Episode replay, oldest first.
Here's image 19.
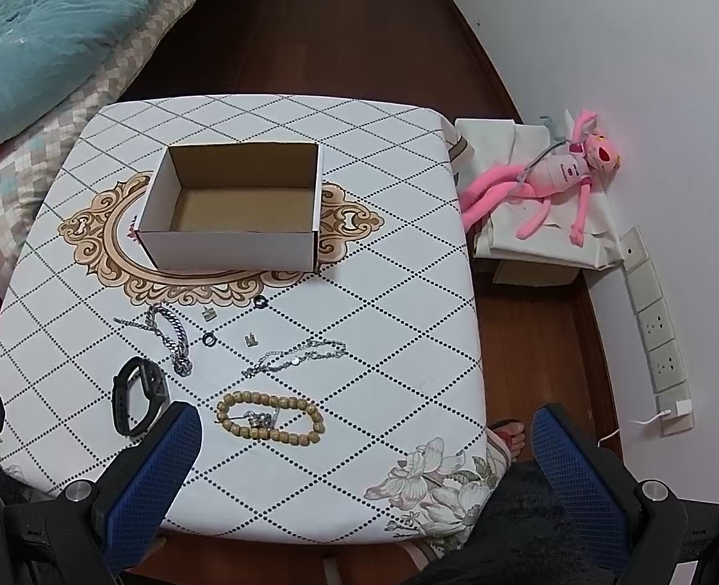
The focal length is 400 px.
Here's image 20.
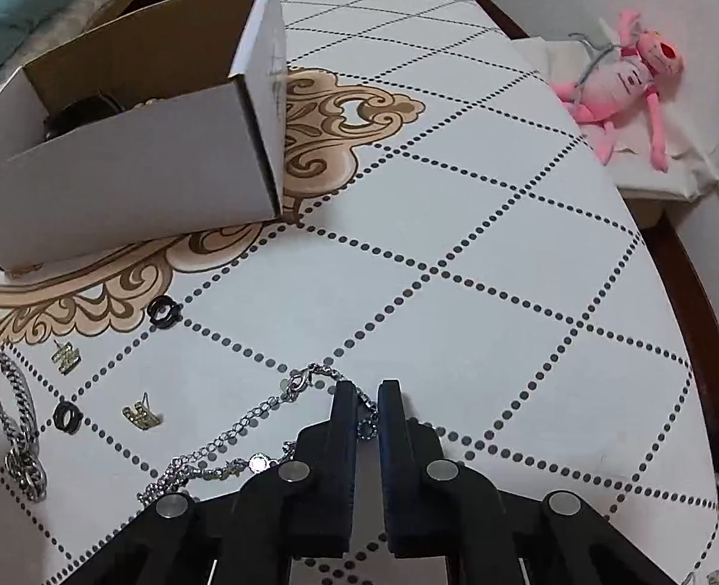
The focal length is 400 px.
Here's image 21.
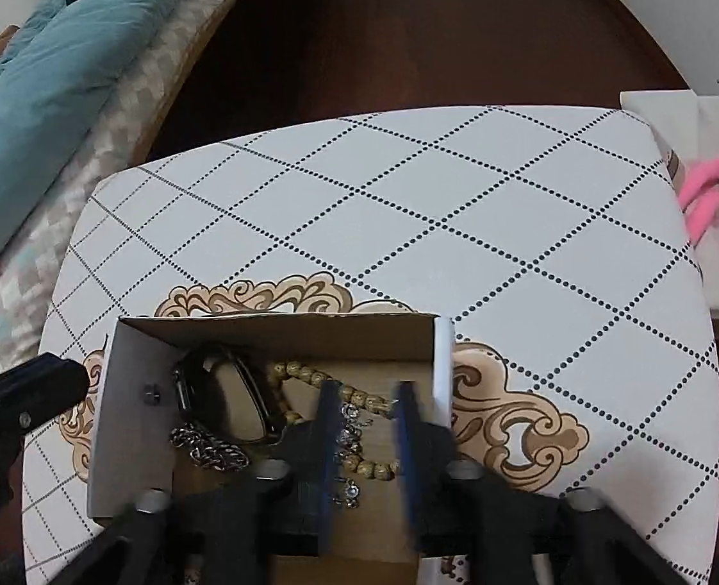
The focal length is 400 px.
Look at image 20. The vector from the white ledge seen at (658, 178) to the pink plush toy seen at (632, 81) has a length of 17.6 cm.
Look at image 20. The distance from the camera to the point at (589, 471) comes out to 11.0 cm.
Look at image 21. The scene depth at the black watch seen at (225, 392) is 22.8 cm.
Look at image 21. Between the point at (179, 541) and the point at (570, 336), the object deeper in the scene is the point at (570, 336).
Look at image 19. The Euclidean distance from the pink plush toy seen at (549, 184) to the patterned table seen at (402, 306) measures 62.4 cm.
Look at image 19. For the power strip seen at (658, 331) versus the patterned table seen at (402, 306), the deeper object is the power strip.
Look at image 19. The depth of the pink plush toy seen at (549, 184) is 80.7 cm.
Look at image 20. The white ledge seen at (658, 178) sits 48.6 cm from the camera.
